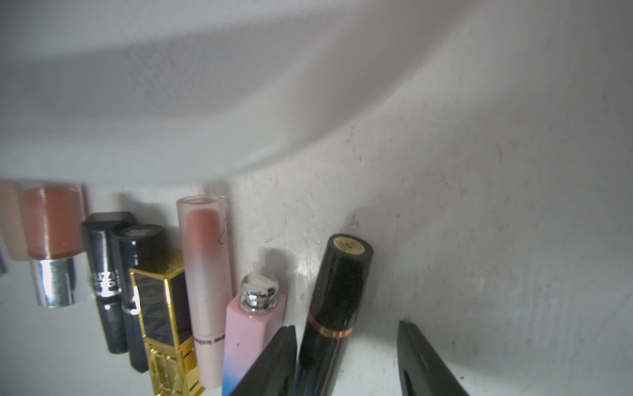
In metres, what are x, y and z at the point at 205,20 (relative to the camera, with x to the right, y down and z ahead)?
(-0.048, -0.066, 0.084)

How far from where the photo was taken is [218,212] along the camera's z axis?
0.099 m

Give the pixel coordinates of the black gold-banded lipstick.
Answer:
(342, 284)

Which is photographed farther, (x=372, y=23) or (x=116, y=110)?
(x=116, y=110)

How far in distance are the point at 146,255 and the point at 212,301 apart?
0.134ft

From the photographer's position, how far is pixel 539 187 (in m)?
0.072

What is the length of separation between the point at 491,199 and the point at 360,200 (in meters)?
0.045

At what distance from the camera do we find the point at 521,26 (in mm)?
65

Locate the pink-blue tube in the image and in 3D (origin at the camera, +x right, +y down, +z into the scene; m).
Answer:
(250,336), at (-0.035, 0.053, 0.097)

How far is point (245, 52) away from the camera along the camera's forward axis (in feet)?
0.274

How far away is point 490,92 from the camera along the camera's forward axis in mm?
70

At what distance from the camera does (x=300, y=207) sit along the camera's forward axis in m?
0.095

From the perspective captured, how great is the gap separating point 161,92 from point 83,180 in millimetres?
80

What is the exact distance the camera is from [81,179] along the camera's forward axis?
0.126 m

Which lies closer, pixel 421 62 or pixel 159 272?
pixel 421 62

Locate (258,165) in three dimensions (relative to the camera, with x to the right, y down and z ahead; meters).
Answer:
(-0.031, -0.016, 0.095)

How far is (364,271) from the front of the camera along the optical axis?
77mm

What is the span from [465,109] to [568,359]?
0.306 feet

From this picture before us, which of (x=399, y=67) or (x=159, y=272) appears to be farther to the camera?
(x=159, y=272)
